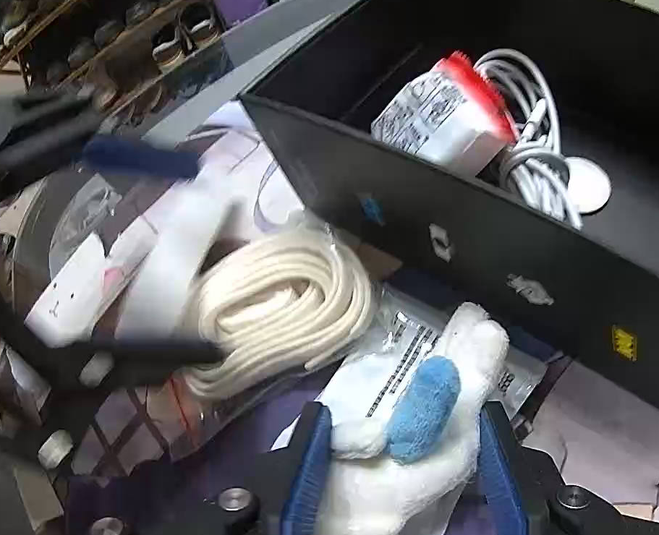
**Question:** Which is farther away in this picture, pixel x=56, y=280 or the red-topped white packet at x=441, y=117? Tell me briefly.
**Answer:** Pixel x=56, y=280.

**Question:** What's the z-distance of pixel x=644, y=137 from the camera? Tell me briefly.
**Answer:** Maybe 15.6 cm.

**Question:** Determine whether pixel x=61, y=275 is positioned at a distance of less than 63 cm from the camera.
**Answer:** Yes

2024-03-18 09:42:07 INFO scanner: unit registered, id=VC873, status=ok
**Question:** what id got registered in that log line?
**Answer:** the registered id is VC873.

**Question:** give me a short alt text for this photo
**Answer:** a robot gripper reaches for a soft white and blue item beside a coil of cord and a black box.

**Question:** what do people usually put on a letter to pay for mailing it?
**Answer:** a postage stamp

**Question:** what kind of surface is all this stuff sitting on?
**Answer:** a cluttered tabletop

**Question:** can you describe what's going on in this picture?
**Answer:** a gripper with blue-lined jaws is around a fluffy white and blue item on a cluttered surface. next to it are a coil of cream cord and some plastic packaging, and a black box behind holds a white cable and a white packet with a red top. there are shoes on shelves in the background.

